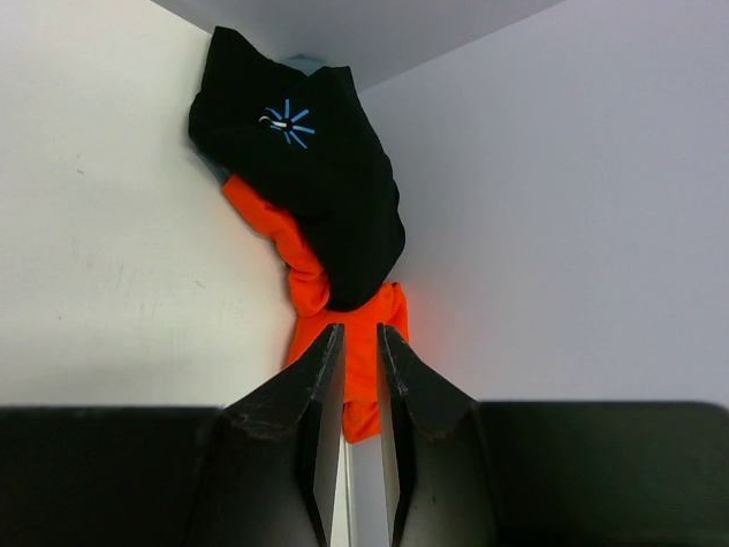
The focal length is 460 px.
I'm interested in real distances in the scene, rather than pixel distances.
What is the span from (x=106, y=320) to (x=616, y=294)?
16.96 inches

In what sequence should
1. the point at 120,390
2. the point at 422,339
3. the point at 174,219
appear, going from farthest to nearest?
1. the point at 422,339
2. the point at 174,219
3. the point at 120,390

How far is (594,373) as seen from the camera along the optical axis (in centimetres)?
42.8

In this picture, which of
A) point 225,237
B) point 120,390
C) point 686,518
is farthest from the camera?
point 225,237

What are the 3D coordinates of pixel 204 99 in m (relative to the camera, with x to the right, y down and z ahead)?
(-0.138, -0.150, 0.386)

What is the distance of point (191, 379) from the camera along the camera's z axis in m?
0.364

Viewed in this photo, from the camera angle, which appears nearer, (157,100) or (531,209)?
(157,100)

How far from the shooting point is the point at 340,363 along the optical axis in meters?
0.127

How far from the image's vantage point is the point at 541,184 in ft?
1.538

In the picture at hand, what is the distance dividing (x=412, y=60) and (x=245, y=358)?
0.399 metres

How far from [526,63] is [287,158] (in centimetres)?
29.1

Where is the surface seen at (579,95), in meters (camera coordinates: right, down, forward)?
(0.216, -0.179, 0.453)

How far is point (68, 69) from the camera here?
0.317 meters

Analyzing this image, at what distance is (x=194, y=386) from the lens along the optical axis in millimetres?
365

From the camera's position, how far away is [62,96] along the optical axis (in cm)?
31.2

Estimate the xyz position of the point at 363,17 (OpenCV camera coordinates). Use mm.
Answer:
(-1, -264, 464)

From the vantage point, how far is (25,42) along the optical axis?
297mm

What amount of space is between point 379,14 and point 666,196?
1.071 ft

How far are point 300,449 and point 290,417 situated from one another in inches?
0.65

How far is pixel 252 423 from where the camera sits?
0.231ft

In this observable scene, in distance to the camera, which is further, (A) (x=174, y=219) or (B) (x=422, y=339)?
(B) (x=422, y=339)

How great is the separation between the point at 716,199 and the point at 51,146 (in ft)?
1.705

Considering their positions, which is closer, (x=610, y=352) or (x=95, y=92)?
(x=95, y=92)
